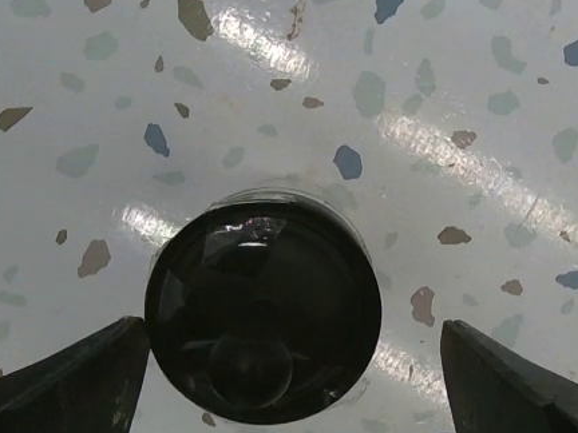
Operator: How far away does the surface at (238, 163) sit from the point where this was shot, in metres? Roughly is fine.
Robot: 0.24 m
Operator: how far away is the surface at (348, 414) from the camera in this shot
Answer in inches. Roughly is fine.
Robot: 10 in
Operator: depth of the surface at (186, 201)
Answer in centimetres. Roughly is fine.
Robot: 24 cm
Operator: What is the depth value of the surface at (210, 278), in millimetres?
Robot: 128 mm
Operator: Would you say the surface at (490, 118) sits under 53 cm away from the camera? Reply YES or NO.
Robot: YES
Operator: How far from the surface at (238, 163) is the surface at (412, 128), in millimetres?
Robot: 80 mm
